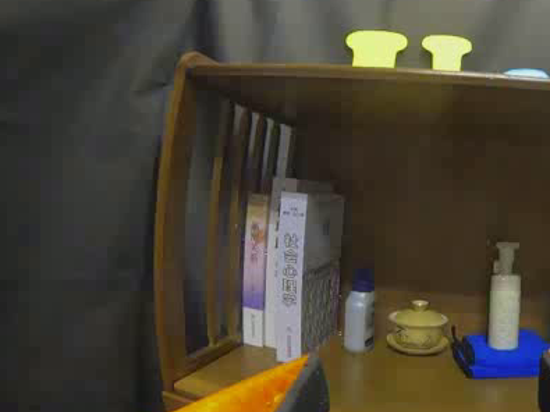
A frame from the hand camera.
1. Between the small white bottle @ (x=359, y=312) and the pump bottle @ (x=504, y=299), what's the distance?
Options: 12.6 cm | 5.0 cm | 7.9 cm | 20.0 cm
20.0 cm
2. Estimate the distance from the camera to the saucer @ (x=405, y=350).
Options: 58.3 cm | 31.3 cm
58.3 cm
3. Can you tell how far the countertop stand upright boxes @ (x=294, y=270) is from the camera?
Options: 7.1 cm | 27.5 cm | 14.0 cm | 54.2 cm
54.2 cm
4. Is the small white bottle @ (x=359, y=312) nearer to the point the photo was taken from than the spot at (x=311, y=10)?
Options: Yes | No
Yes
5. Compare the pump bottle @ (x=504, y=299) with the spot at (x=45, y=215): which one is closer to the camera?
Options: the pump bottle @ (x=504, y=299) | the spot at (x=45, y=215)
the pump bottle @ (x=504, y=299)
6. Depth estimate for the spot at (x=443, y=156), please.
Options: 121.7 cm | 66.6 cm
66.6 cm
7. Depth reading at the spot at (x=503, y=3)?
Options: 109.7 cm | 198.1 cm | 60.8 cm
109.7 cm
